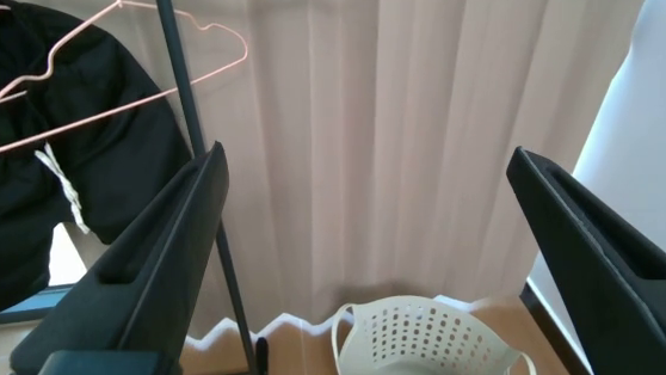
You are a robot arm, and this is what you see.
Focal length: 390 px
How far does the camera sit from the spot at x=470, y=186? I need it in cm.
109.8 cm

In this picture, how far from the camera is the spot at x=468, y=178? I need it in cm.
107.7 cm

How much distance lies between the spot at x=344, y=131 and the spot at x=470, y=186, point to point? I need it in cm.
42.2 cm

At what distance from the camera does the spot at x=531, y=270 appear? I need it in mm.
1349 mm

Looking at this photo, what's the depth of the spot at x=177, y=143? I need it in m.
0.842 m

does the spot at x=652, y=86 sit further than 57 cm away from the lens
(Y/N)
Y

